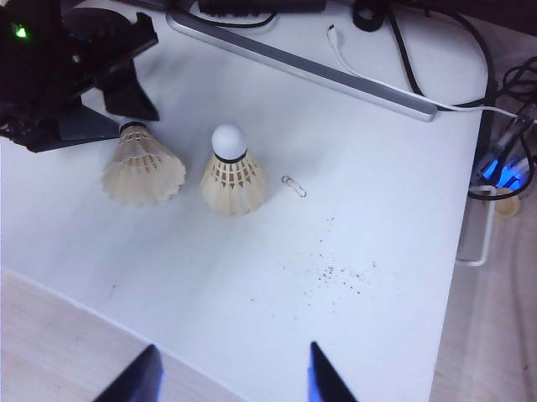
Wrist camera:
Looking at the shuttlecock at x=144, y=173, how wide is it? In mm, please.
About 60 millimeters, judging by the image.
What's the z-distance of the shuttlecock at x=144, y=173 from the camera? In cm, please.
The depth is 33.6 centimeters.
